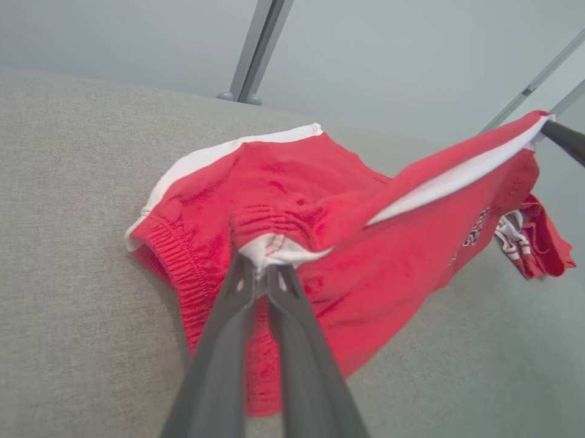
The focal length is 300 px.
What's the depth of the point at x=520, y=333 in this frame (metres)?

The camera is 0.332 metres from the point at x=520, y=333.

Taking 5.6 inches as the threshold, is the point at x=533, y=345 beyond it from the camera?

yes

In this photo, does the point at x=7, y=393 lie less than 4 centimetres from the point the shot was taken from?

no

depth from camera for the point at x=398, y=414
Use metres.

0.198 metres.

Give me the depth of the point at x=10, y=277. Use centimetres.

Roughly 13.6 centimetres.

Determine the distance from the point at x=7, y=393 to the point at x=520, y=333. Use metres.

About 0.435 metres apart.

